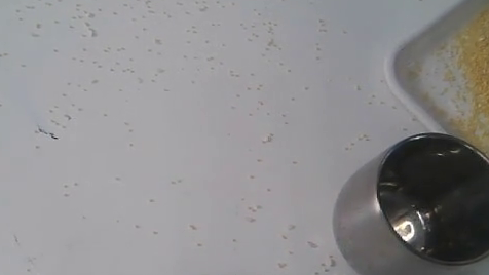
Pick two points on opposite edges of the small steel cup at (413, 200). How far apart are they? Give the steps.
True size ≈ 7.0 cm
Endpoints: (386, 151), (455, 274)
Apparent size = √((455 − 386)² + (274 − 151)²) = 141 px
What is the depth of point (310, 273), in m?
0.313
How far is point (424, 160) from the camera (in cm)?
28.1
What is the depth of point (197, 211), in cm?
32.2
